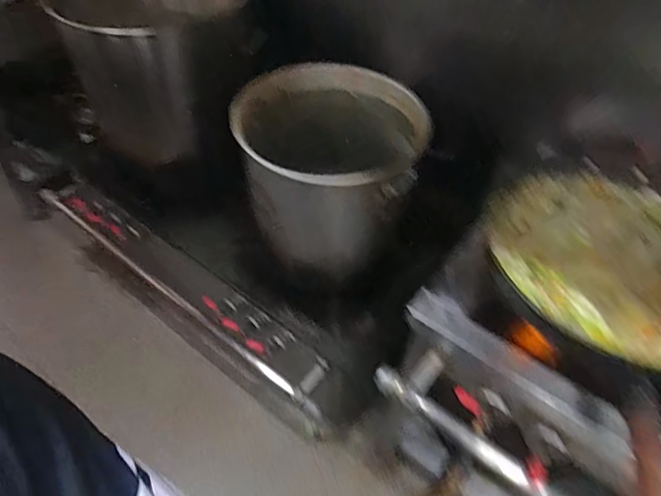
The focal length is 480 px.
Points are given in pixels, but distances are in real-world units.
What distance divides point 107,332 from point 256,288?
2.320 feet

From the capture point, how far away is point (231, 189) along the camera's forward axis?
47.21 inches

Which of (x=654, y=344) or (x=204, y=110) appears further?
(x=204, y=110)

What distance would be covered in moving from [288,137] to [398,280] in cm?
47.7

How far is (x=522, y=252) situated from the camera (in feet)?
2.543

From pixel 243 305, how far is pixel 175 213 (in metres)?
0.308

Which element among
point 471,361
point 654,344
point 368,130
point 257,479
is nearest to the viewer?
point 654,344

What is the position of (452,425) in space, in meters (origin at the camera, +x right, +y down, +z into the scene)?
(0.193, 0.280, 0.759)

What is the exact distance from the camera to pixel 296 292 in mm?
1291

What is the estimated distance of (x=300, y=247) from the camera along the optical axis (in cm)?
124.8

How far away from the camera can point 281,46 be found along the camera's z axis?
105.1 cm

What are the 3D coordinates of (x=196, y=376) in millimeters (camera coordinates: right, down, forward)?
(-453, 432, 1623)

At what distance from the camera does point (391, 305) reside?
128.4cm

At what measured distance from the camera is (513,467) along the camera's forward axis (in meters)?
0.745

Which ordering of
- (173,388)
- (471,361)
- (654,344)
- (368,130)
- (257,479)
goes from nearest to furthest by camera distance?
(654,344) < (471,361) < (368,130) < (257,479) < (173,388)

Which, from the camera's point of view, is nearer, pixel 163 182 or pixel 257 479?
pixel 163 182

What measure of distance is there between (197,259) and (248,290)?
0.162m

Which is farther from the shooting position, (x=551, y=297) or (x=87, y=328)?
(x=87, y=328)

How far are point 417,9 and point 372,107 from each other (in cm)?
24.3

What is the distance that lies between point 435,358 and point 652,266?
37.9 centimetres

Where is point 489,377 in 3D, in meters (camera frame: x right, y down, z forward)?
(0.259, 0.211, 0.785)

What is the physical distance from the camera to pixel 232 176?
116.4 centimetres

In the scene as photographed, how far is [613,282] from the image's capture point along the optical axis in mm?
777
